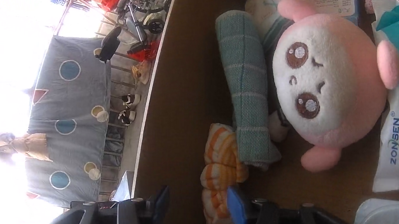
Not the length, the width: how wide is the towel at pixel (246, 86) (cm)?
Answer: The towel at pixel (246, 86): about 3.9 cm.
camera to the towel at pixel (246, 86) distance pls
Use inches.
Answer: Close to 8.0 in.
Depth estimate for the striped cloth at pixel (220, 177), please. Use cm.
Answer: The depth is 21.8 cm.
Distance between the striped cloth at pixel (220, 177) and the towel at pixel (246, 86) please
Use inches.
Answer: Looks like 3.7 in.
